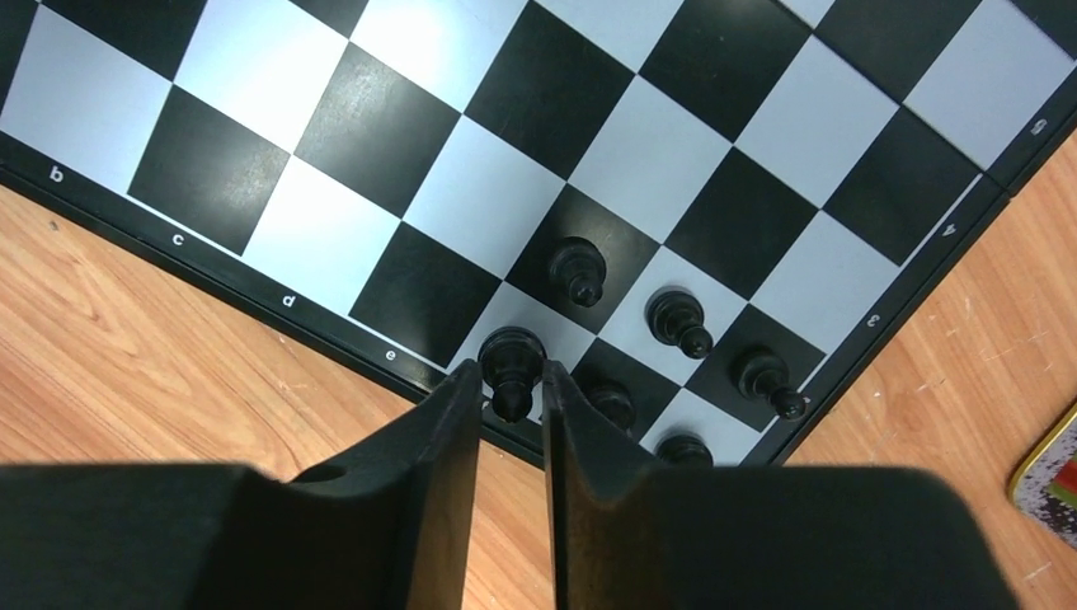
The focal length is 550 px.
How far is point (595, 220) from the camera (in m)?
0.147
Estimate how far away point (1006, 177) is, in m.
0.149
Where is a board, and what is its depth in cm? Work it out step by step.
Pixel: (346, 155)
Endpoints: (98, 232), (979, 232)
Apparent span = 979 - 98 = 881 px
True span ~ 24.1 cm
Distance = focal length * true span / apparent span = 550 * 24.1 / 881 = 15.0 cm
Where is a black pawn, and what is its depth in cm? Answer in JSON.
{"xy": [509, 352], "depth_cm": 15.1}
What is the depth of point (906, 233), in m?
0.153
